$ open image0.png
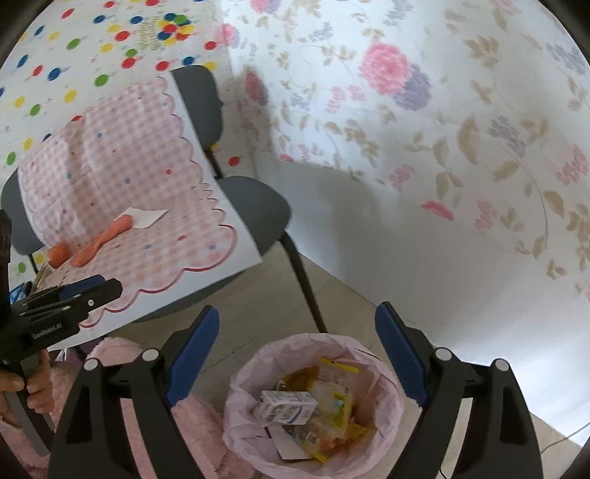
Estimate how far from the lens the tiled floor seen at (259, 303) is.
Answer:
Approx. 80.0 cm.
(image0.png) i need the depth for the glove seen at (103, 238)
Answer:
Approx. 38.5 cm.
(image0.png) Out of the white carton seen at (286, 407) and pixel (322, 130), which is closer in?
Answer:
The white carton seen at (286, 407).
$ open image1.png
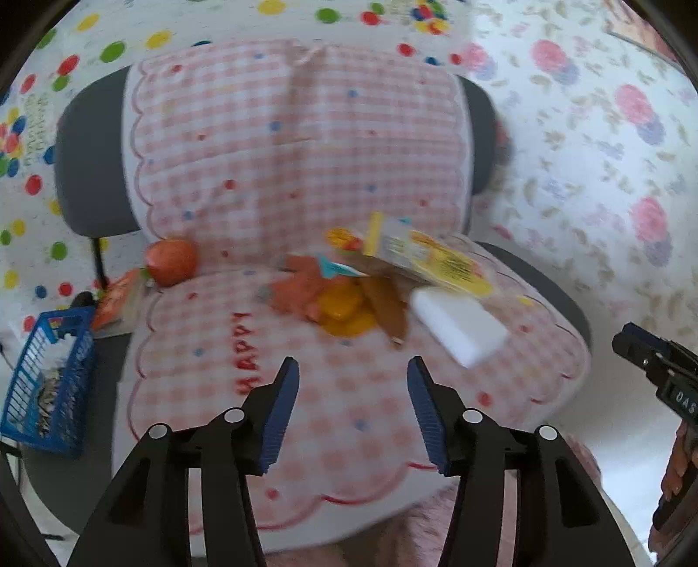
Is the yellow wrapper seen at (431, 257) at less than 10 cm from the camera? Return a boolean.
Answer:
False
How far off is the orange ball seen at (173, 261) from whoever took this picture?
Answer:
Approx. 30.7 cm.
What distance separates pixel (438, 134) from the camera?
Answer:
Approx. 39.3 cm.
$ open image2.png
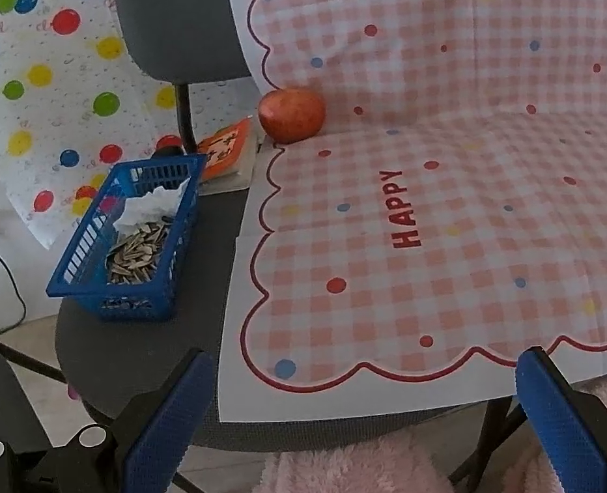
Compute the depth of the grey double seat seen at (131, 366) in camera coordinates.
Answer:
Approx. 28.9 cm.
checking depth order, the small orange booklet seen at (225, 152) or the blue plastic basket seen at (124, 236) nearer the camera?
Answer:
The blue plastic basket.
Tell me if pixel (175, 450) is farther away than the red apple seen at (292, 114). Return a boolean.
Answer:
False
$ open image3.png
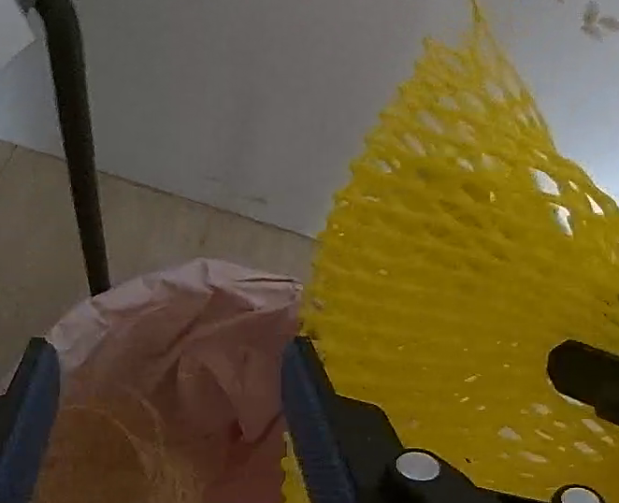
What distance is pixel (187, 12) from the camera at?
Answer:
Approx. 52.0 cm.
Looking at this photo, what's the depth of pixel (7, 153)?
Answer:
Approx. 67.5 cm.
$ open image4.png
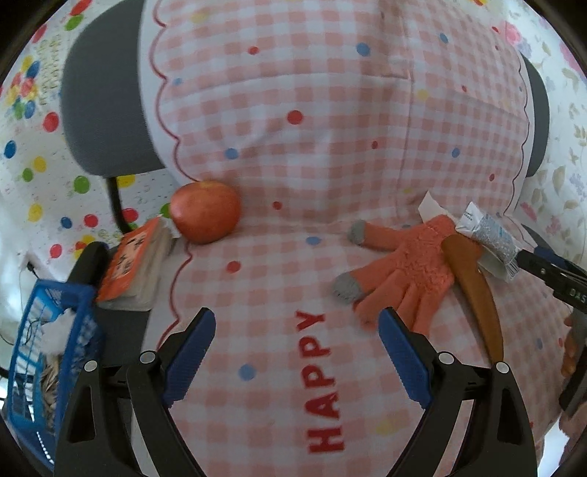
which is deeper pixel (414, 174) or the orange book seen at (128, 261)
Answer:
Pixel (414, 174).
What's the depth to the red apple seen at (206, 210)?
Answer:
Approx. 21.7 cm.
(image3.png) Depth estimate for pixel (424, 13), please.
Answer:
Approx. 49.9 cm.
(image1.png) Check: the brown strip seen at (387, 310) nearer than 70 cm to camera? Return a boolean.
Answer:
True
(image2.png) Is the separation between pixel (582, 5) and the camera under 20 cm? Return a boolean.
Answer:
False
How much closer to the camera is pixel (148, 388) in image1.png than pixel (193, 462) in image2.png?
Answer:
49.7 cm.
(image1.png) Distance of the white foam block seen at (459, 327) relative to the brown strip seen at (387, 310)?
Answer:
Approx. 7.7 cm.
